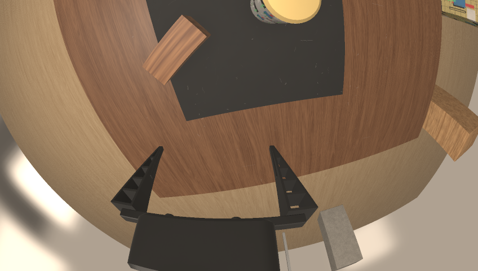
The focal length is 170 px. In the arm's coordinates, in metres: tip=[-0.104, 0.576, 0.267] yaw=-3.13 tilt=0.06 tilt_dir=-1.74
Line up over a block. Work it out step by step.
Block: pixel (175, 48)
Where the gripper would land: (224, 75)
Error right in the image ≈ -0.067 m
Error up in the image ≈ 0.063 m
Image right, in the arm's axes = (cos(yaw), sin(yaw)) = (cos(-3.13), sin(-3.13)) = (-1.000, -0.012)
Image up, in the arm's axes = (-sin(yaw), cos(yaw)) = (0.012, -1.000)
Move = error right * image right + error up * image up = -0.067 * (-1.000, -0.012) + 0.063 * (0.012, -1.000) = (0.068, -0.062) m
Target = tip + move = (-0.104, 0.576) + (0.068, -0.062) = (-0.036, 0.514) m
Distance to move = sqrt(0.068^2 + (-0.062)^2) = 0.092 m
Already lined up (within 0.02 m)? 0.092 >= 0.02, so no
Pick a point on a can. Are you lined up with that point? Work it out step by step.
Can: pixel (284, 11)
Where the gripper would land: (224, 75)
Error right in the image ≈ 0.068 m
Error up in the image ≈ 0.108 m
Image right, in the arm's axes = (cos(yaw), sin(yaw)) = (cos(-3.13), sin(-3.13)) = (-1.000, -0.012)
Image up, in the arm's axes = (-sin(yaw), cos(yaw)) = (0.012, -1.000)
Move = error right * image right + error up * image up = 0.068 * (-1.000, -0.012) + 0.108 * (0.012, -1.000) = (-0.067, -0.109) m
Target = tip + move = (-0.104, 0.576) + (-0.067, -0.109) = (-0.171, 0.467) m
Distance to move = sqrt((-0.067)^2 + (-0.109)^2) = 0.128 m
Lined up (within 0.02 m)? 0.128 >= 0.02, so no
